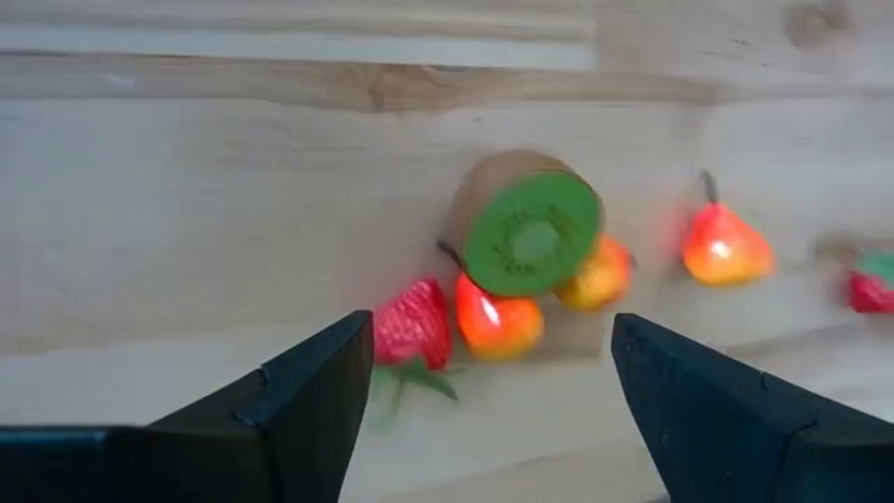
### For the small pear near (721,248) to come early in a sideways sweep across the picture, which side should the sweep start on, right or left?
Right.

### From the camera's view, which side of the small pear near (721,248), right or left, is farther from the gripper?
Right.

